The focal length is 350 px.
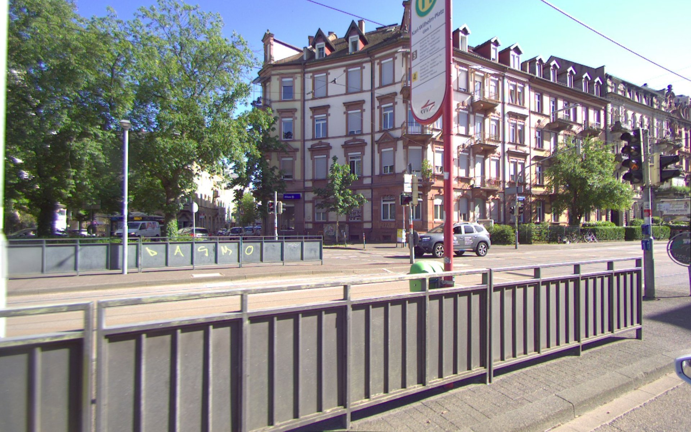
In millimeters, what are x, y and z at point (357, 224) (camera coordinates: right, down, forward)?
(855, 446, 30794)

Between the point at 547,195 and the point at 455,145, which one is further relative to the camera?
the point at 547,195

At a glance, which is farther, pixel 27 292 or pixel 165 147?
pixel 165 147

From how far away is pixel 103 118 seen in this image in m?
18.5

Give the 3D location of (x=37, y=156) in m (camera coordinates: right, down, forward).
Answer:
(-14.30, -2.77, 16.34)

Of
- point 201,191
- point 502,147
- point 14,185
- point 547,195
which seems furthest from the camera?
point 201,191

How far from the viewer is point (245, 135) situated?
17.2m

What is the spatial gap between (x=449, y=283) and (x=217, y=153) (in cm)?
1178

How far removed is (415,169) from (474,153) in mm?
7710

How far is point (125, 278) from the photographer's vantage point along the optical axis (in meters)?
8.64

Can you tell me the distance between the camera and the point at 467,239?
17.5 metres

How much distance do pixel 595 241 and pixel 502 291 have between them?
26.9 m

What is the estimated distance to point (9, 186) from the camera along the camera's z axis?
17.1m

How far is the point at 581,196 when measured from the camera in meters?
32.1

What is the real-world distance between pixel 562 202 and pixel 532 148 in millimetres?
6234

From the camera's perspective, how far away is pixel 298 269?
1071cm

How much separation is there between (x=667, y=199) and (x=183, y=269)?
53.7 meters

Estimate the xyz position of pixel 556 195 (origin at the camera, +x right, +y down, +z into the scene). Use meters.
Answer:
(20.32, -2.17, 34.52)

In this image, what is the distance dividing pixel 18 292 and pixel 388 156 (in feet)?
82.4

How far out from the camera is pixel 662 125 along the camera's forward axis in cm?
5118

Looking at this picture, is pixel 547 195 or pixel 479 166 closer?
pixel 479 166

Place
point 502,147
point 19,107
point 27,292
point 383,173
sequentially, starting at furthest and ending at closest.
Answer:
point 502,147
point 383,173
point 19,107
point 27,292

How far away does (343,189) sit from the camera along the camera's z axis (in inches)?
1038
